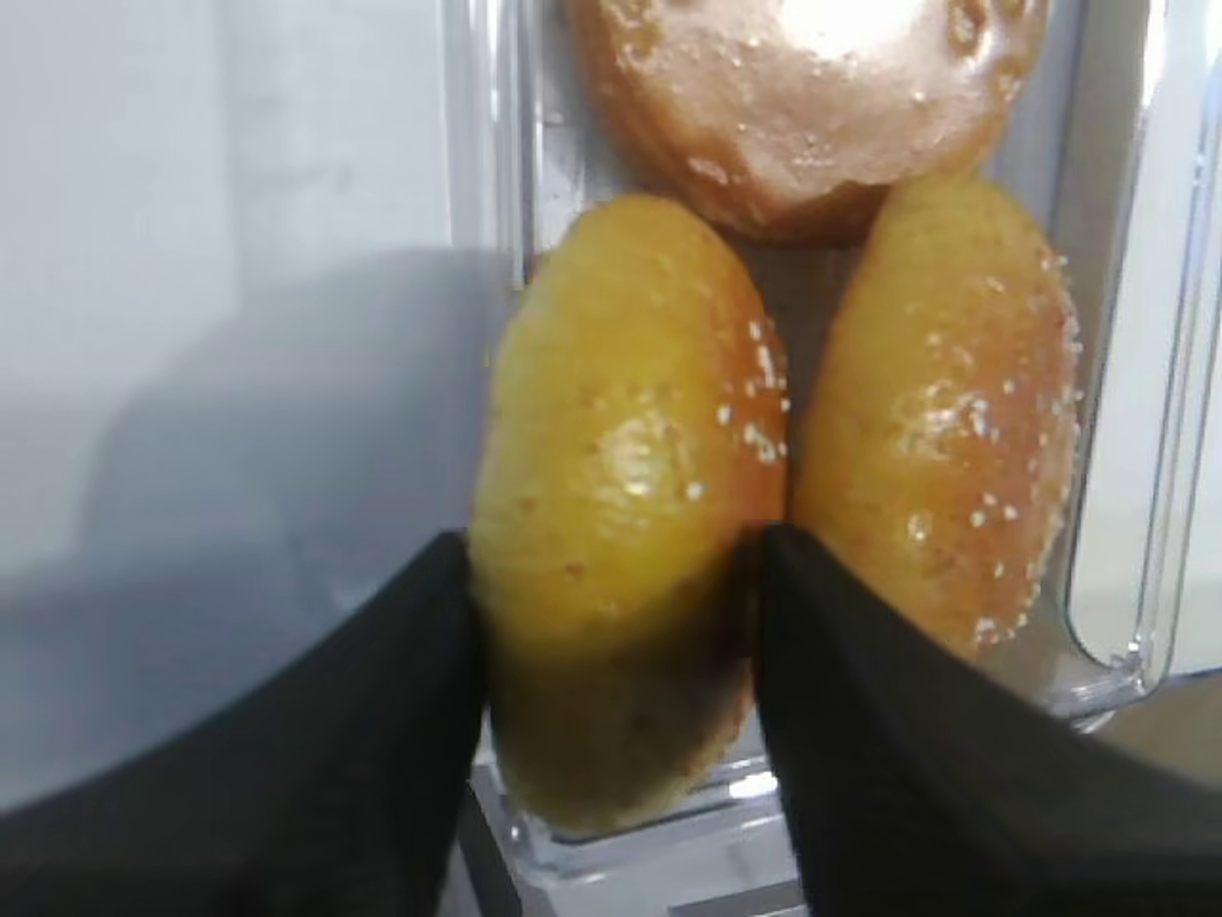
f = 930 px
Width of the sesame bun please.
3.3 centimetres
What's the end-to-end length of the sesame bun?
8.5 centimetres
